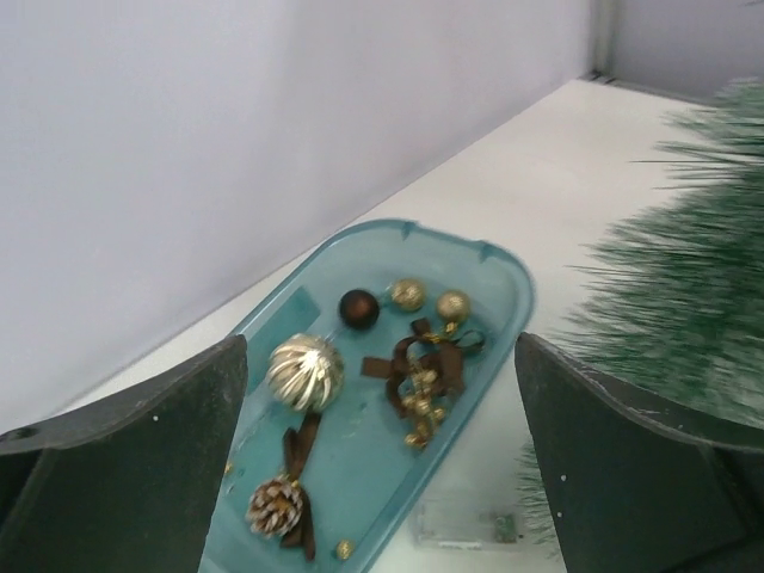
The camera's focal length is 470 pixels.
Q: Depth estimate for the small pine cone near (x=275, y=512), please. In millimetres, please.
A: 381
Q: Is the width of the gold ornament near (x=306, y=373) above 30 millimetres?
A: Yes
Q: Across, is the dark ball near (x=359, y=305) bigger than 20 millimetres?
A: Yes
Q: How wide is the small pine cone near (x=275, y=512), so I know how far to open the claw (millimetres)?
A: 43
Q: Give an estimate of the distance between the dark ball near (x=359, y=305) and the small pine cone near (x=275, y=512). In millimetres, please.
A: 222
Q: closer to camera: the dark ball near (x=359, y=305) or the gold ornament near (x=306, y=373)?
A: gold ornament
